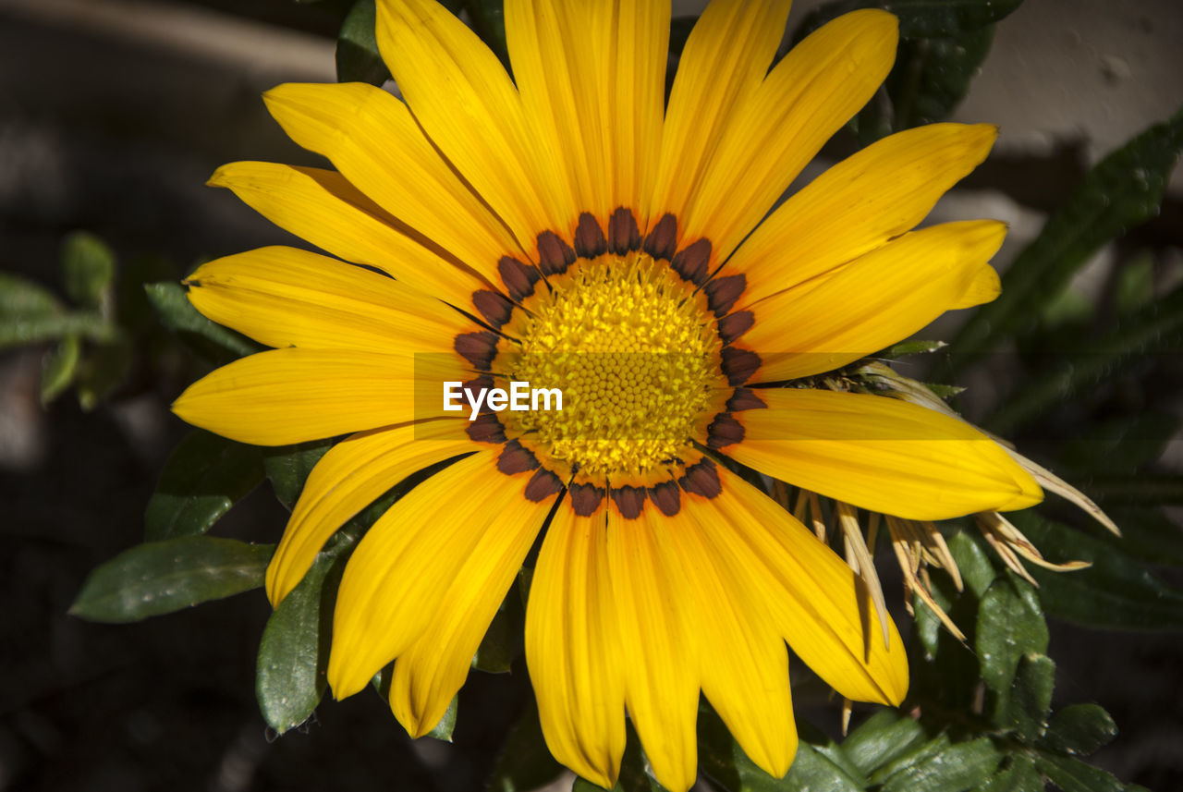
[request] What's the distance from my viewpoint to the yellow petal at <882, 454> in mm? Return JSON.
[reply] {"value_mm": 101}
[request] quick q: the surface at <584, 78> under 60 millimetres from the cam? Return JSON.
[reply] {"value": false}
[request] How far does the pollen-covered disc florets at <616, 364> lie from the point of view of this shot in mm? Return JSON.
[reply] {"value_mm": 119}
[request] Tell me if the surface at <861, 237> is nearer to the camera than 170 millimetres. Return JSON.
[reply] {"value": true}
